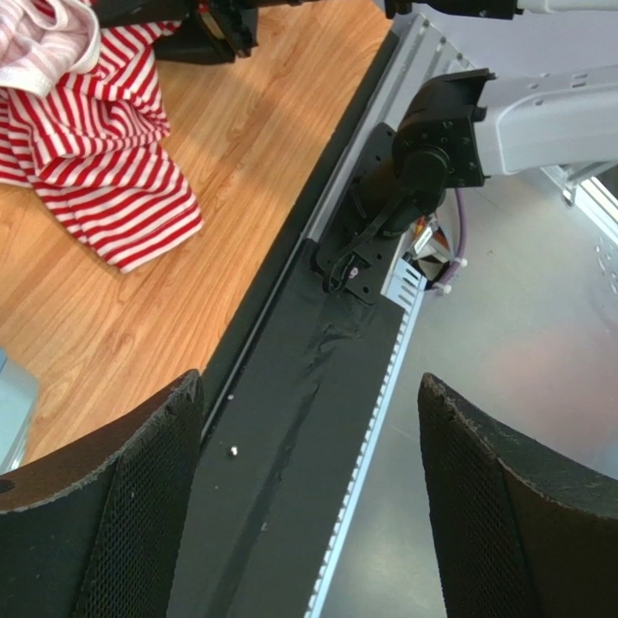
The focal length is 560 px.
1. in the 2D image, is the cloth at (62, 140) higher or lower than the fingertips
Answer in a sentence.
In the 2D image, the cloth at (62, 140) appears higher than the fingertips.
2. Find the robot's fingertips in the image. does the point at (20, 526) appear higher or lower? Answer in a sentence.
In the image, the point at (20, 526) appears lower than the robot's fingertips.
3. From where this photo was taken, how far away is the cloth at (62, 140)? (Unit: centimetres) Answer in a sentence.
The distance from the camera to the cloth at (62, 140) comes out to 33.3 cm.
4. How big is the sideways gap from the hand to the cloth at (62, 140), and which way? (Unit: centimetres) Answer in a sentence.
The side offset from the fingertips to the cloth at (62, 140) works out to 15.1 cm to the left.
